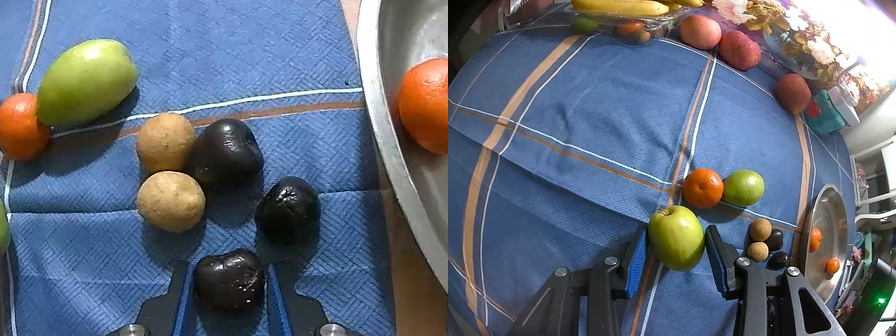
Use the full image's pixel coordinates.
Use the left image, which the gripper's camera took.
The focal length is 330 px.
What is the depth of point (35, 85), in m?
0.172
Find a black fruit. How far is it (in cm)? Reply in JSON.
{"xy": [229, 282], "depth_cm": 11.5}
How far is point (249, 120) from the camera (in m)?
0.142
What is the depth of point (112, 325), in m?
0.134
